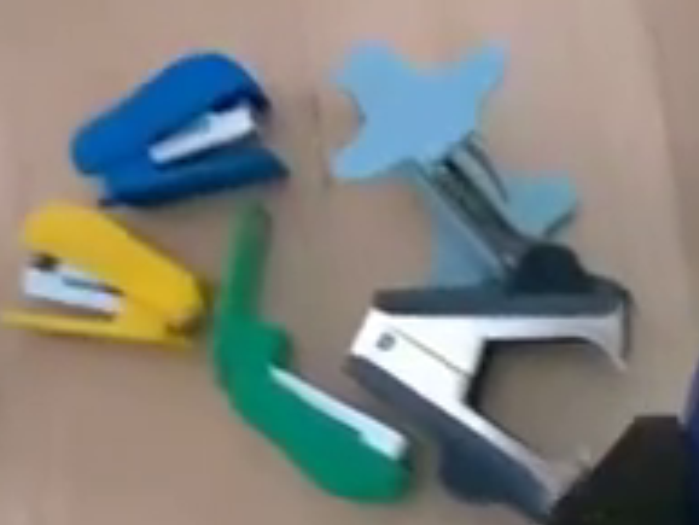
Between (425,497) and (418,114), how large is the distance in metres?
0.08

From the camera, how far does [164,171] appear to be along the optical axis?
25.2cm

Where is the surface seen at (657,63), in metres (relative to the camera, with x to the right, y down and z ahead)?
(0.067, -0.044, 0.249)

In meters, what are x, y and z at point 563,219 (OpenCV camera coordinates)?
(0.045, -0.009, 0.243)

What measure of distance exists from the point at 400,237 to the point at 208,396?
0.167 feet

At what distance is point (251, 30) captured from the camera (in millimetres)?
271

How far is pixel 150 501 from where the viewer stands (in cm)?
25.4

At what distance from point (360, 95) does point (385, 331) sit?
0.05 meters

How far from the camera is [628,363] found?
23.7cm

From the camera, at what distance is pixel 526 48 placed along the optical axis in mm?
256

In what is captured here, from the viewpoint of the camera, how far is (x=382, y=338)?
0.780ft

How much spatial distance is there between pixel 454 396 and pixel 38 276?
0.09 m

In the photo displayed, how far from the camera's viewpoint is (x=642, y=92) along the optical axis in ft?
0.81

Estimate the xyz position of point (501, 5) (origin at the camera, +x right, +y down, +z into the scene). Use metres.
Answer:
(0.034, -0.057, 0.259)

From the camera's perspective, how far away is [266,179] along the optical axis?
26.0 centimetres

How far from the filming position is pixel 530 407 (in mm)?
239
